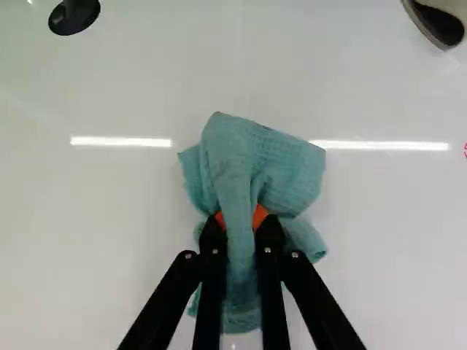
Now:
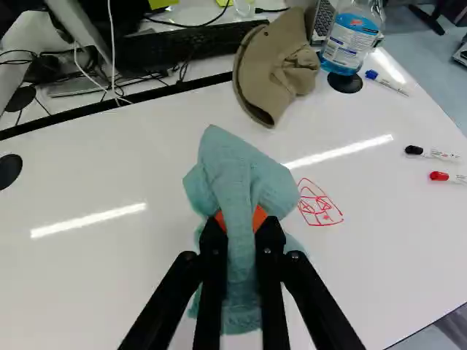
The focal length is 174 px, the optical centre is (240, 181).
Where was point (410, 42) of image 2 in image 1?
out of view
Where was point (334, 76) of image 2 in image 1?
out of view
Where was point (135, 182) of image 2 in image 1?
[250, 67]
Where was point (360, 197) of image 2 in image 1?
out of view
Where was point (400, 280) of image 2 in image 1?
out of view
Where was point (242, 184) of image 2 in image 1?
moved
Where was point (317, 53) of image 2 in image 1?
out of view
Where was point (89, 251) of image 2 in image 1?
[183, 137]
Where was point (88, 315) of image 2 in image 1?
[176, 213]
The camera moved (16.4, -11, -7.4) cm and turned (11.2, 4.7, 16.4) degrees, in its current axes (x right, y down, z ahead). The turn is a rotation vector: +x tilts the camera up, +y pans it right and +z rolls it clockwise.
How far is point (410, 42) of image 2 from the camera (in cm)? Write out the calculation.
In image 1: out of view, so can't triangulate
Depth ≈ 169.1 cm
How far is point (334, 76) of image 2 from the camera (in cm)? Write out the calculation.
In image 1: out of view, so can't triangulate
Depth ≈ 44.9 cm
